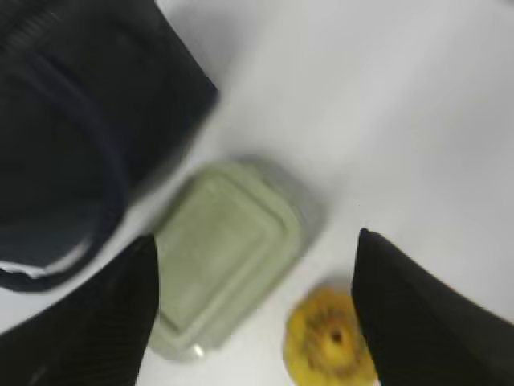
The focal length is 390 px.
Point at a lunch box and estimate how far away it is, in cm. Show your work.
Position in the image: (229, 249)
Edge pixels: (163, 221), (258, 306)
Size in the image = sqrt((258 - 163)^2 + (306 - 221)^2) = 127 px
Physical size: about 10.6 cm
Depth = focal length * physical size / size in the image = 390 * 10.6 / 127 = 32.6 cm
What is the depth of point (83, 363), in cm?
7.1
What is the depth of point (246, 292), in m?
0.288
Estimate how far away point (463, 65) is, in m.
0.365
